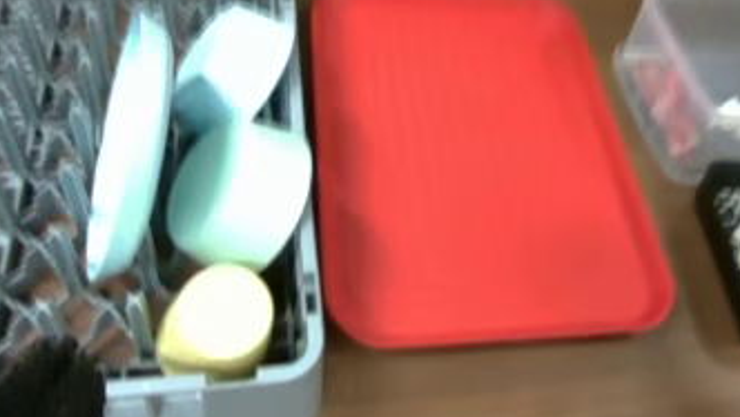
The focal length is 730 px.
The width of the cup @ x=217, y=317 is 6.8 cm.
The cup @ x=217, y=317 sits 43.8 cm from the camera.
